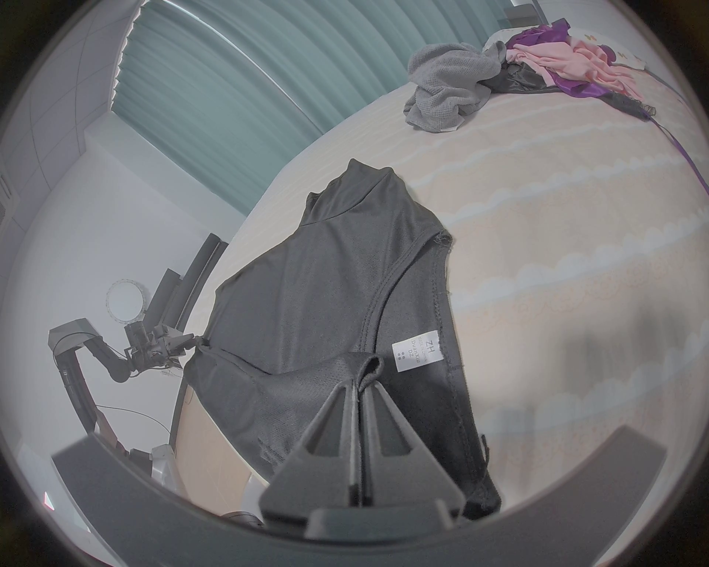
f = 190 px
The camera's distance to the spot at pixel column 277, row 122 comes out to 127 centimetres.
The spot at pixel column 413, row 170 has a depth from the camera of 22 centimetres.
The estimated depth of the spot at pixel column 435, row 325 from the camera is 12 centimetres.
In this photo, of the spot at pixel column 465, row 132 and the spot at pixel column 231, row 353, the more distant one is the spot at pixel column 231, row 353.
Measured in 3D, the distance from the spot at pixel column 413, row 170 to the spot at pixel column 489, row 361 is 23 centimetres.
